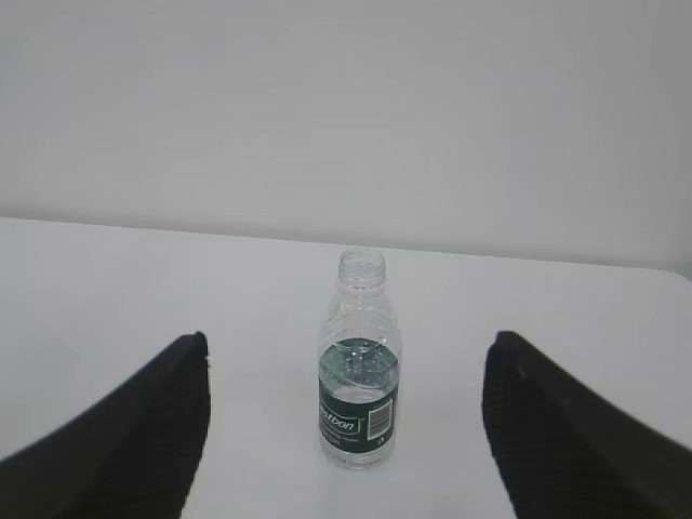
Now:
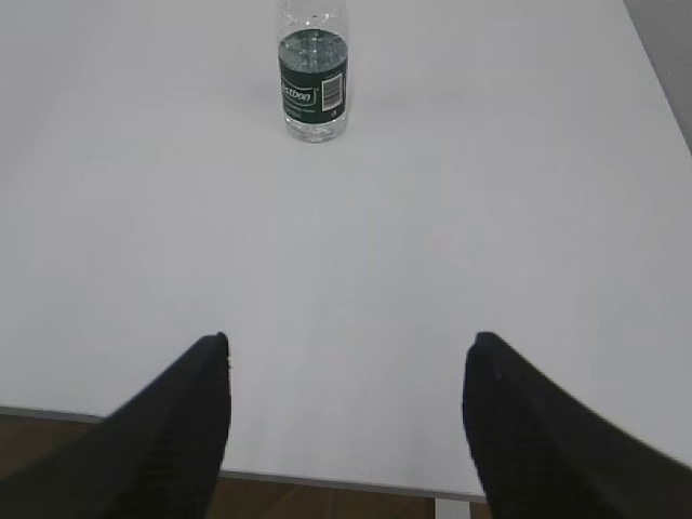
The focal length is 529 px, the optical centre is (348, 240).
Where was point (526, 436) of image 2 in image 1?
on the gripper
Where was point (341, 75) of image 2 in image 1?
[391, 401]
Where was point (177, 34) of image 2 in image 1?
[211, 312]
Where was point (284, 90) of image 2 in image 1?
[323, 412]
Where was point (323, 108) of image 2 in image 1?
[369, 437]
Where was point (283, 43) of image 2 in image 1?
[325, 367]
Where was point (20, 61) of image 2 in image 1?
[34, 343]
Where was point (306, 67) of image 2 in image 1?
[351, 396]
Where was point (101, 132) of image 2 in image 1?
hidden
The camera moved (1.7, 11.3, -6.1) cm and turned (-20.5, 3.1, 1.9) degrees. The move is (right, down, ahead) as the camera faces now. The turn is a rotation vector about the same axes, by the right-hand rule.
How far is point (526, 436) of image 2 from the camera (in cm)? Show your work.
Match in image 1: it moves with the camera, so can't triangulate
Estimated depth ≈ 8.7 cm
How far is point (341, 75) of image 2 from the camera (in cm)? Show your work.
Match in image 1: (391, 401)
Lens distortion: small
Without the rotation = (391, 401) rotated by (20.5, -3.1, -1.9) degrees = (363, 206)
Shift in y = 206 - 75 = 131 px
Pixels from centre = 206 - 240 = -34 px
Depth = (focal length * move down - pixels from centre * move ahead) / shift = (529 * 11.3 - (-34) * (-6.1)) / 131 = (5977.7 - 207.4) / 131 = 5770.3 / 131 = 44.0 cm
